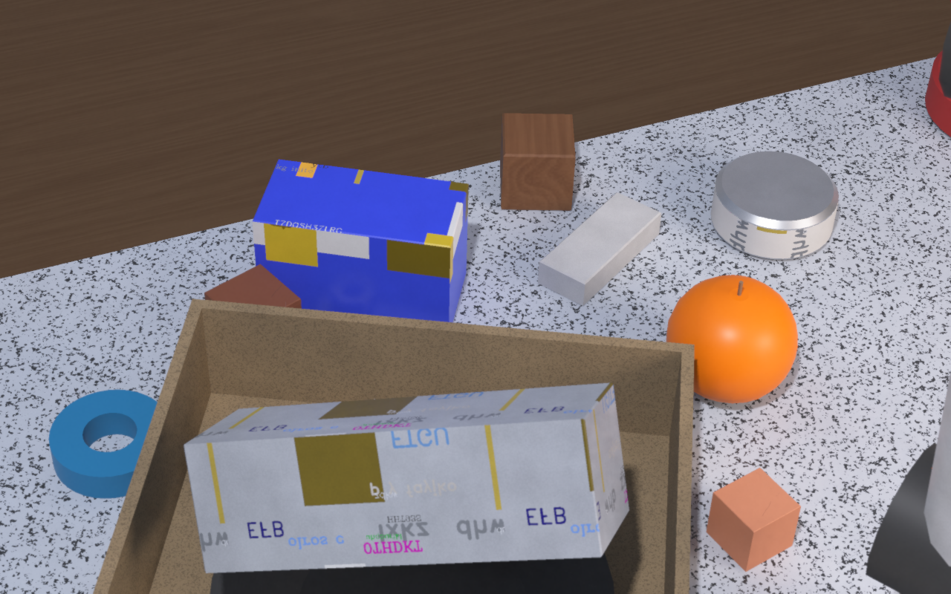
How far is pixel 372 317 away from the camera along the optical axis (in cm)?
104.2

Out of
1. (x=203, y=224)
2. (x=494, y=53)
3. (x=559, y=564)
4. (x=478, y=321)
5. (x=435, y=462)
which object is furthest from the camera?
(x=494, y=53)

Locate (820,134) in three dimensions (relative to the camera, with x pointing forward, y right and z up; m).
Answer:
(1.312, 0.258, 0.121)

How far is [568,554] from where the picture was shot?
33.26 inches

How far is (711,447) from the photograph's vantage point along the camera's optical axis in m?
1.074

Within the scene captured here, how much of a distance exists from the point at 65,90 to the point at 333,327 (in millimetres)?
1713

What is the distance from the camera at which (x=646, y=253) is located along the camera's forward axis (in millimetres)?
1207

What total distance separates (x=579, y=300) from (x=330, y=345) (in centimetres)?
19.2

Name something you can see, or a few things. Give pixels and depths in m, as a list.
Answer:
- box (411, 480): 0.859 m

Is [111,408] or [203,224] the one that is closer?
[111,408]

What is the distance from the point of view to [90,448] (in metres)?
1.034

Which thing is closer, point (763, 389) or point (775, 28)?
point (763, 389)

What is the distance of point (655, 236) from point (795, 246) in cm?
9.6

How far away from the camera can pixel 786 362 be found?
106.8 cm

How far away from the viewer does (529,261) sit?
119.7 centimetres

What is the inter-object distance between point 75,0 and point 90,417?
6.227 feet

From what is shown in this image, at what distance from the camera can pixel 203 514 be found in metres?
0.894

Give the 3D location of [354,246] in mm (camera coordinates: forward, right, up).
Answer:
(1101, -76, 31)
